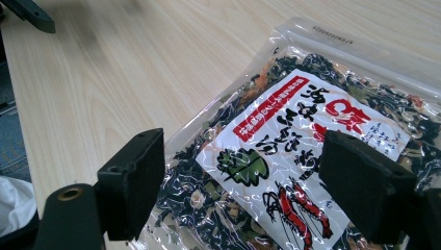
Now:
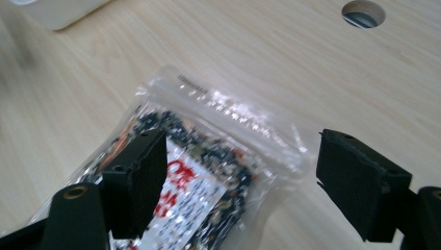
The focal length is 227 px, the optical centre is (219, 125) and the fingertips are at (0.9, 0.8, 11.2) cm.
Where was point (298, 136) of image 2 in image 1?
out of view
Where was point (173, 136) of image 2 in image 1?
[327, 78]
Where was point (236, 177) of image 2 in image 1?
[418, 126]
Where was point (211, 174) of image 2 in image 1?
[387, 118]
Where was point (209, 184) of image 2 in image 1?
[389, 129]
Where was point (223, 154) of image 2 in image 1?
[396, 100]
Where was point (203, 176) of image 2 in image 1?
[378, 119]
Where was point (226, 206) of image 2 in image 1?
[416, 155]
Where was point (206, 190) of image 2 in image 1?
[386, 134]
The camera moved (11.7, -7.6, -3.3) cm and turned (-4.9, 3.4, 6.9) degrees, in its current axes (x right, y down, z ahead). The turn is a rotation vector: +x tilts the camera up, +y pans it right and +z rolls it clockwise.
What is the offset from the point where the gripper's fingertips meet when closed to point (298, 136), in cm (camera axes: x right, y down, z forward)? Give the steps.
Same point in image 1: out of view, so can't triangulate
Depth ≈ 21.8 cm
Right of the camera = (x - centre x) × depth / focal length = (298 - 219) × 21.8 / 227 = 7.6 cm
Down from the camera = (y - centre y) × depth / focal length = (136 - 125) × 21.8 / 227 = 1.1 cm
Offset = (right, down, depth) - fingertips = (7.6, 1.1, 21.8) - (0.9, 0.8, 11.2) = (6.7, 0.3, 10.6) cm
Between the fingers? no
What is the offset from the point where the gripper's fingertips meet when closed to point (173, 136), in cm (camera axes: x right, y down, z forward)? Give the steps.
Same point in image 1: (327, 78)
Lens distortion: small
With the camera's turn undone = (327, 78) rotated by (4.9, -3.4, -6.9) degrees = (306, 47)
Shift in x = 306 - 173 = 133 px
Pixels from centre = 306 - 219 = 87 px
Depth = (focal length × move right - pixels from centre × move ahead) / shift = (227 × 11.7 - 87 × (-3.3)) / 133 = (2655.9 - (-287.1)) / 133 = 2943 / 133 = 22.1 cm
Right of the camera = (x - centre x) × depth / focal length = (173 - 219) × 22.1 / 227 = -4.5 cm
Down from the camera = (y - centre y) × depth / focal length = (136 - 125) × 22.1 / 227 = 1.1 cm
Offset = (right, down, depth) - fingertips = (-4.5, 1.1, 22.1) - (0.9, 0.8, 11.2) = (-5.4, 0.3, 10.9) cm
Between the fingers? no
